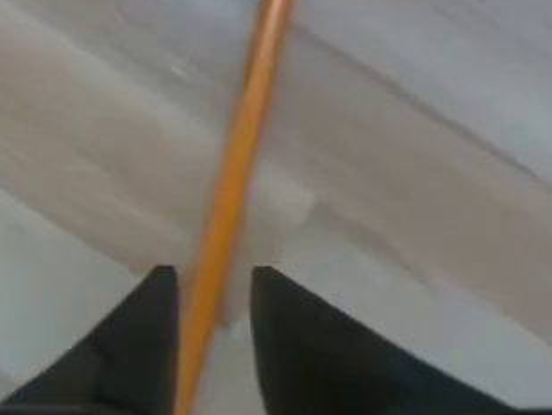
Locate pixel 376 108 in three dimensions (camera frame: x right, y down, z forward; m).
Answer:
(0.025, -0.026, 0.160)

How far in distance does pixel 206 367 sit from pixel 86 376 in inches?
3.99

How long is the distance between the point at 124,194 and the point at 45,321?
0.04 meters

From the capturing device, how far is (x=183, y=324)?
15.7 centimetres

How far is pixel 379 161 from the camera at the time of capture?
0.16m

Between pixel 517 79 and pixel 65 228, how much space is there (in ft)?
0.41

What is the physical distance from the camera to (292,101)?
0.16 m

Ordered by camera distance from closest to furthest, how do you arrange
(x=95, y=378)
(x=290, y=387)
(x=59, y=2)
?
(x=95, y=378), (x=290, y=387), (x=59, y=2)

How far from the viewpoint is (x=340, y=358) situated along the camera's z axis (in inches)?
2.86

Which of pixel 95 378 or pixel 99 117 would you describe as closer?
pixel 95 378

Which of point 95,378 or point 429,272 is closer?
point 95,378

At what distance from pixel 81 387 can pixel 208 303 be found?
3.86 inches

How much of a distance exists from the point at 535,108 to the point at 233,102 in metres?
0.08

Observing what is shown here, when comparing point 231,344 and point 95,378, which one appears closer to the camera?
point 95,378

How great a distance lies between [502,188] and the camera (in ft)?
0.55

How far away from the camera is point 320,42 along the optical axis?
0.16m

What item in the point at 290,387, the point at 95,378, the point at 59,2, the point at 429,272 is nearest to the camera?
the point at 95,378

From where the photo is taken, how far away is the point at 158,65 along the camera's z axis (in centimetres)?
15.0

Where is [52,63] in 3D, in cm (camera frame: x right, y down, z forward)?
(-5.9, -3.8, 14.5)

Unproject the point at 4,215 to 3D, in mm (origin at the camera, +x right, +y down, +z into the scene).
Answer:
(-73, 2, 147)

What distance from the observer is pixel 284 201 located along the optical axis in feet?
0.52

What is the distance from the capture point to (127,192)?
15.2 centimetres

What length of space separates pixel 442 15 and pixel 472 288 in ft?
0.24
